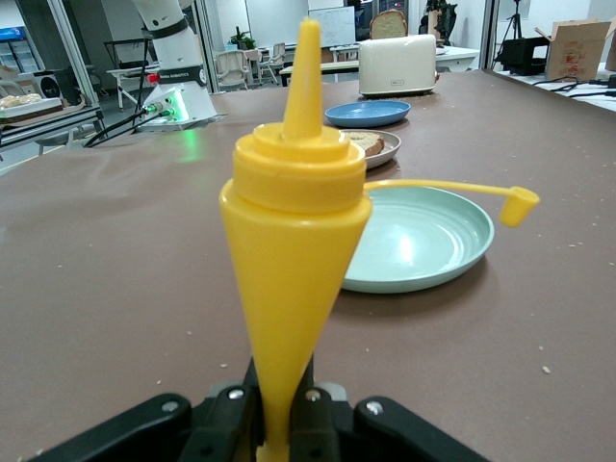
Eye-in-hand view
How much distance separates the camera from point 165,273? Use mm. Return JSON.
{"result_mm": 364}
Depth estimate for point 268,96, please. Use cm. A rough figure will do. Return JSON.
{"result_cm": 140}
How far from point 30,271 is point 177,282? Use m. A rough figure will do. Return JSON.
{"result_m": 0.18}
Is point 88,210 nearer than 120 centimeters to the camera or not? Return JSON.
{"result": true}
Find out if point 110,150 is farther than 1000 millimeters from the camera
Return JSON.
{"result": false}
